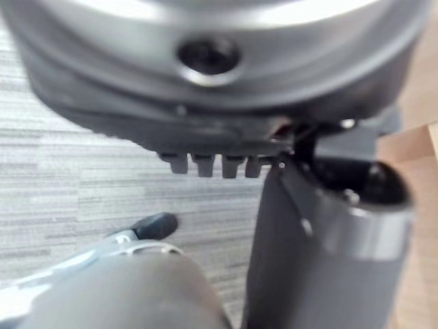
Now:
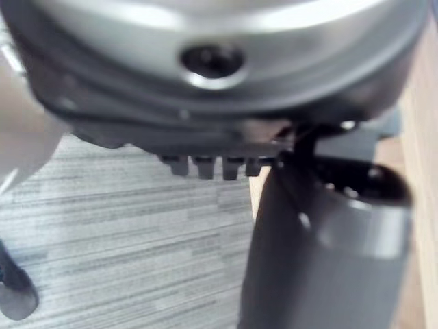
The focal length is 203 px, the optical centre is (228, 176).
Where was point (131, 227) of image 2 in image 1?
out of view
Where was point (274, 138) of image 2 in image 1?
on the gripper
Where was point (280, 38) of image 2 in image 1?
moved
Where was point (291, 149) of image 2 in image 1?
on the gripper
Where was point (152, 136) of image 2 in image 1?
on the gripper
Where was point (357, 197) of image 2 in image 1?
on the gripper
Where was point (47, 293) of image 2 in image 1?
out of view
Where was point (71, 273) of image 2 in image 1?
out of view
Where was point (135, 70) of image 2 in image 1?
moved
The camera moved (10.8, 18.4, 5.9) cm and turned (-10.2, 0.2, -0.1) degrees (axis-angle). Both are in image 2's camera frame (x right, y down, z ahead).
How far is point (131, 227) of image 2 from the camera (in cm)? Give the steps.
Same point in image 1: out of view, so can't triangulate
Depth ≈ 56.1 cm
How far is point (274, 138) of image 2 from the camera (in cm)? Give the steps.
Same point in image 1: it moves with the camera, so can't triangulate
Depth ≈ 6.3 cm
